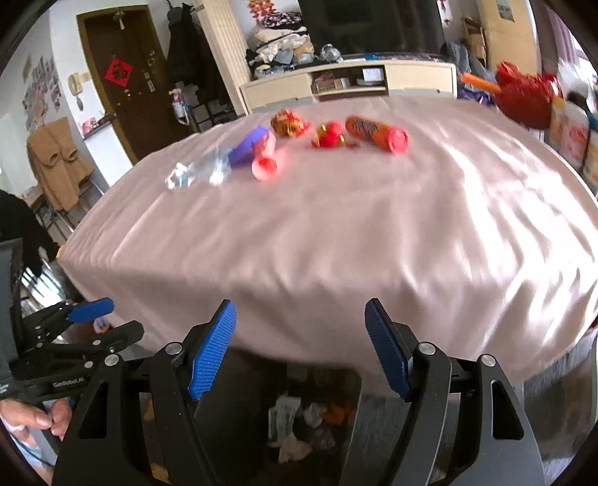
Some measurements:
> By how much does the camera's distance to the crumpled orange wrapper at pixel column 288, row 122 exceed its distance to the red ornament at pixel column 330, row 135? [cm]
approximately 6.3 centimetres
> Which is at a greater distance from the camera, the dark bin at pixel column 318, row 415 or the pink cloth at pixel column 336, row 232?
the dark bin
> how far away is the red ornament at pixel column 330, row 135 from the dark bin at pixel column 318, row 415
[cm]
approximately 44.9 centimetres
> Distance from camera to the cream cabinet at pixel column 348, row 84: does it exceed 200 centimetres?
nope
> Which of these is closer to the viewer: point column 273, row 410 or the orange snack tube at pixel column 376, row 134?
the orange snack tube at pixel column 376, row 134
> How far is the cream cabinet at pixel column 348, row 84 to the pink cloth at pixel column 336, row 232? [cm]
approximately 159.0 centimetres
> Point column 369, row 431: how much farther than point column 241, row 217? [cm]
approximately 11.5 centimetres
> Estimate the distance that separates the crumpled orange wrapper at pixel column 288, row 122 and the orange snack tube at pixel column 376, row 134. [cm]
approximately 14.6 centimetres
